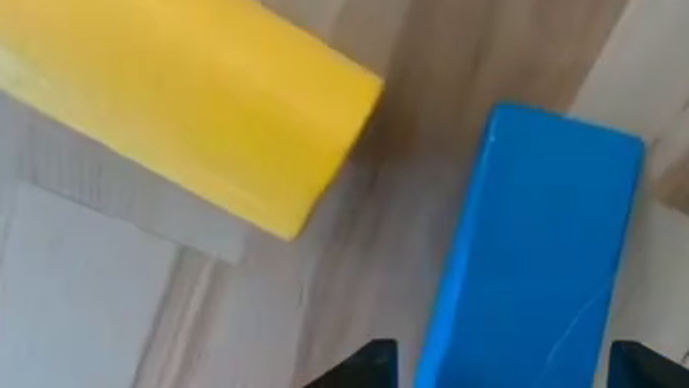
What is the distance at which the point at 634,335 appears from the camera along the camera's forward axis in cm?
12.8

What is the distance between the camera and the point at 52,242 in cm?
13.4

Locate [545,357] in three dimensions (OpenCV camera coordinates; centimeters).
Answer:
(3.5, 2.8, 10.6)

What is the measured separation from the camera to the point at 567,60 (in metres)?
0.112

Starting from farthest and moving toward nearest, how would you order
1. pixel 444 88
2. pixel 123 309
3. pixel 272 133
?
pixel 123 309
pixel 444 88
pixel 272 133

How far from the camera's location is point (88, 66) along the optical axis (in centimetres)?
9.6

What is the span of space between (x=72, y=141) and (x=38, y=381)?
55 millimetres

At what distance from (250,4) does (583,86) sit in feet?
0.191

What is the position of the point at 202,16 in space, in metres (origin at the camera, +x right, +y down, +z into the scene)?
(-0.019, -0.024, 0.095)

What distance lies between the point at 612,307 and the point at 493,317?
1.45 inches

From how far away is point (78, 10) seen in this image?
0.094 m

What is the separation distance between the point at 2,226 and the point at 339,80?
77 mm

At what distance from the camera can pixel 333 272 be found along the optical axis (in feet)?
0.427

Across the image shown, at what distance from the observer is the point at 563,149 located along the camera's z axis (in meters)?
0.106

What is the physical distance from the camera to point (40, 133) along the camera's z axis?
12.7cm

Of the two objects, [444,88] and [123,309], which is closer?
[444,88]

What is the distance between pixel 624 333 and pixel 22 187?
4.82 inches

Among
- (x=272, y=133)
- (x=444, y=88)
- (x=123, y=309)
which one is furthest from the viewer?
(x=123, y=309)

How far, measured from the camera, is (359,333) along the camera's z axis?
0.441ft

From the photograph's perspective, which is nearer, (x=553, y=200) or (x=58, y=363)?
(x=553, y=200)

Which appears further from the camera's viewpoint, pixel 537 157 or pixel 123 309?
pixel 123 309

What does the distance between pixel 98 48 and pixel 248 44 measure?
1.9 cm

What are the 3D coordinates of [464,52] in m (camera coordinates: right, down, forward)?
(0.021, -0.025, 0.114)
